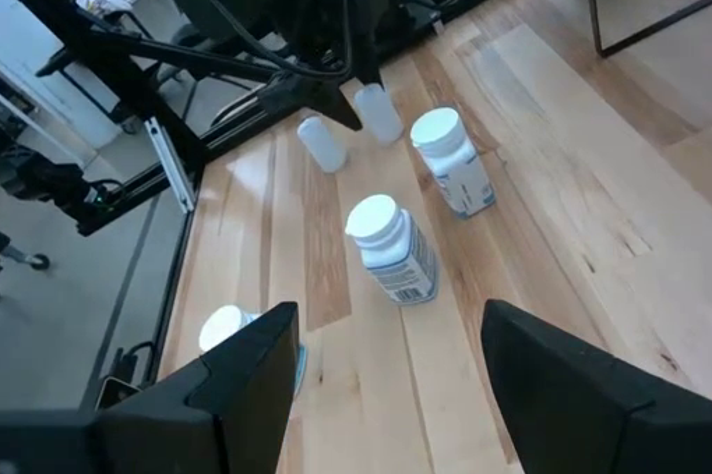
Input: To focus on the small white-capped bottle @ [398, 257] instead of the tiny bottle @ [380, 117], should a photographer set the lens farther or nearer?
Output: nearer
Input: Discarding the one that sits lower in the picture, which of the small white-capped bottle @ [398, 257] or the tiny bottle @ [380, 117] is kept?
Output: the tiny bottle
Input: Which fits the blank to make this false, closer to or farther from: 'the tiny bottle @ [380, 117] is ___ the camera than the small white-capped bottle @ [398, 257]'?
Output: closer to
